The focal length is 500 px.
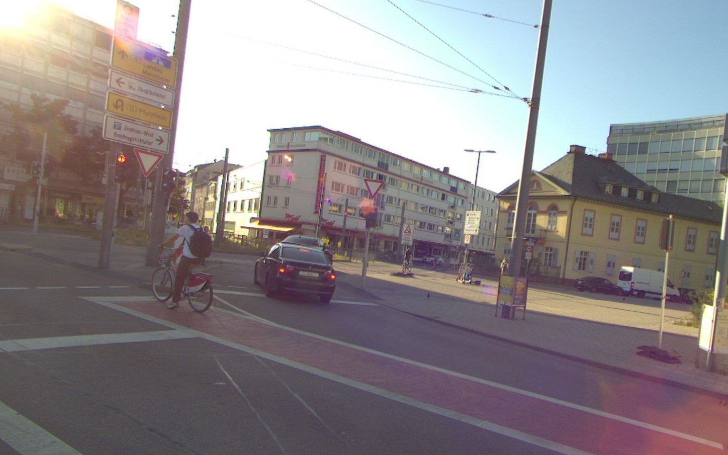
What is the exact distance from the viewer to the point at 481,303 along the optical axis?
20086mm

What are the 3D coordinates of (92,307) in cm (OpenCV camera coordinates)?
(-448, 129, 859)

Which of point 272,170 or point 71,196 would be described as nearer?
point 71,196

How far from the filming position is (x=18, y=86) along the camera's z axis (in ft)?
161

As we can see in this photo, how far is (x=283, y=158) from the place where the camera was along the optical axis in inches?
2791

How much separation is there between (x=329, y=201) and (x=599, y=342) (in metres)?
58.4

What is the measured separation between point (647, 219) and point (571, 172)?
9.52 metres

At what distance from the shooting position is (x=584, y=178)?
52.4m

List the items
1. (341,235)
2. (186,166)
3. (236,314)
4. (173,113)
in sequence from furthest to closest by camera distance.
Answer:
(341,235) → (186,166) → (173,113) → (236,314)

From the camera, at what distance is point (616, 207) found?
50.5m

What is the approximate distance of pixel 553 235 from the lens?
50.2 m

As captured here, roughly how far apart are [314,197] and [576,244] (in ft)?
110

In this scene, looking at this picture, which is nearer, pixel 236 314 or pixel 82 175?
pixel 236 314

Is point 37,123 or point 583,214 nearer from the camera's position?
point 37,123

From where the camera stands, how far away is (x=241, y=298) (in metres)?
12.3

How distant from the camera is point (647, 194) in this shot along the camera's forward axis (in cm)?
5352

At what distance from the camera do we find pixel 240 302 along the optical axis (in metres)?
11.5

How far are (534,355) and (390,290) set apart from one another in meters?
11.9

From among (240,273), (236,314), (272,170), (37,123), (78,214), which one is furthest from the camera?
(272,170)

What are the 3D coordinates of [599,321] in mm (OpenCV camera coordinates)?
(8397, 3208, 16951)

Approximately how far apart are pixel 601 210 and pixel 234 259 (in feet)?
129

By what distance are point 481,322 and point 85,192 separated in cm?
5139

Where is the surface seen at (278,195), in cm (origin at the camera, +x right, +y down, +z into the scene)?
(-1169, -418, 7082)
